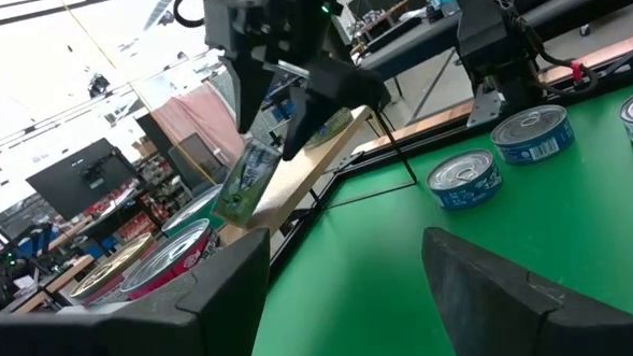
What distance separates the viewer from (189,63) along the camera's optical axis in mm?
5133

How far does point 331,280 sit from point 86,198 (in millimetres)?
2973

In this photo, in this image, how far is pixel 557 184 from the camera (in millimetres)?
359

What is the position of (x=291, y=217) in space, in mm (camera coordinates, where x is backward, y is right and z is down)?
(-664, -47, 76)

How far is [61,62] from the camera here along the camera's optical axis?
399.4 centimetres

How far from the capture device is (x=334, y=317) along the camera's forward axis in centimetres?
38.7

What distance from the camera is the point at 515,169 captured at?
42.5cm

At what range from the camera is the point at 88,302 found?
0.985 ft

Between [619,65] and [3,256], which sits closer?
[619,65]

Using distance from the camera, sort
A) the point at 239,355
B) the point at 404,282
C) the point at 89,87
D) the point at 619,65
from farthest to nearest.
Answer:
1. the point at 89,87
2. the point at 619,65
3. the point at 404,282
4. the point at 239,355

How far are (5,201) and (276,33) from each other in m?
4.707

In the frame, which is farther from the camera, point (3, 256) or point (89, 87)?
point (89, 87)

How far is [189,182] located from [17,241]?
1732 millimetres

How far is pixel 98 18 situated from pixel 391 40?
4521 mm

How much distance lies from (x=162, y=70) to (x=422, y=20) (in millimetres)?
4597

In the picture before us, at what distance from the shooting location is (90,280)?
322mm

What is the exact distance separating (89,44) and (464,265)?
5.220 m

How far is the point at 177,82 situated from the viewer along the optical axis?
4.992m

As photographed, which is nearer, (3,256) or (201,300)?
(201,300)

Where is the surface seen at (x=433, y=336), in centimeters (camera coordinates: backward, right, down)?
(-29.3, 9.9, 13.4)

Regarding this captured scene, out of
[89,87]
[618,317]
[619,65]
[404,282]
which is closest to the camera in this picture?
[618,317]

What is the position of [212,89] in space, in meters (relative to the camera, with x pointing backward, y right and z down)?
(-5.430, -1.629, -1.376)

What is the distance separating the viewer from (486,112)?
55.6cm
